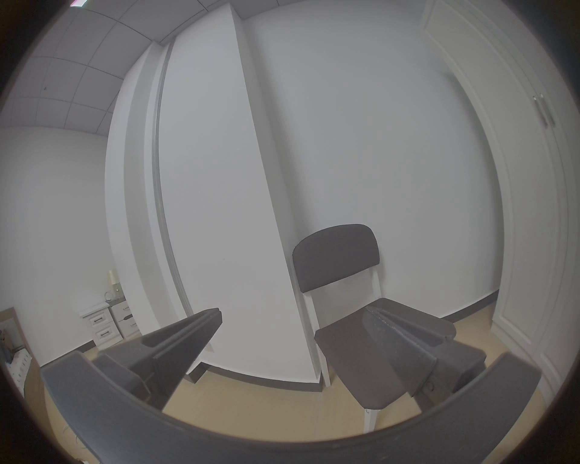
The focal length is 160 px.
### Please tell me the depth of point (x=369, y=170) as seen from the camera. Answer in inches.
26.8 in.

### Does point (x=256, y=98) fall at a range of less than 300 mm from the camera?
No.

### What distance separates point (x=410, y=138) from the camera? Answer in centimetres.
59.8 cm.

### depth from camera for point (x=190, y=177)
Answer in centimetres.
61.8 cm.

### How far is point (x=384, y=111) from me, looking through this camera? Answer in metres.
0.610 m.

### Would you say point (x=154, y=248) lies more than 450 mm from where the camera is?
Yes.

